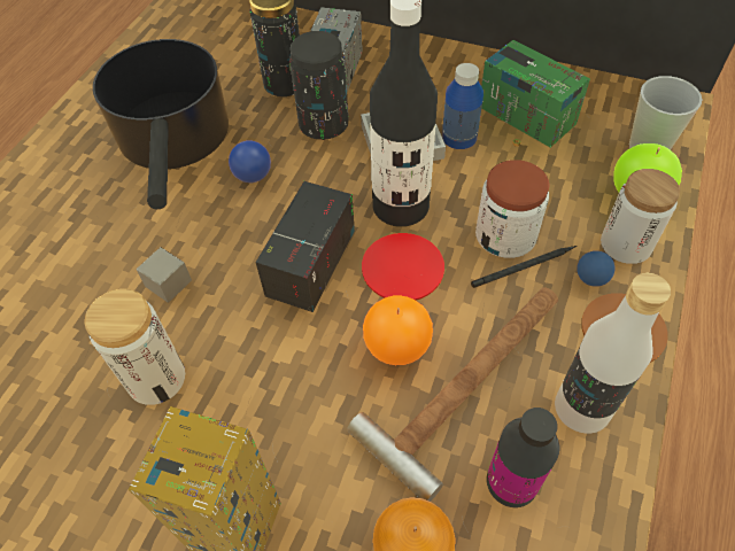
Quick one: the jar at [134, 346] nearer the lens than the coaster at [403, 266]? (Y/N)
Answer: Y
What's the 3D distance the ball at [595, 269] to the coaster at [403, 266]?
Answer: 0.227 m
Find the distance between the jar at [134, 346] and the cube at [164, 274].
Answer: 0.166 m
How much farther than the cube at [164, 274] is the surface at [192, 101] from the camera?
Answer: 0.231 m
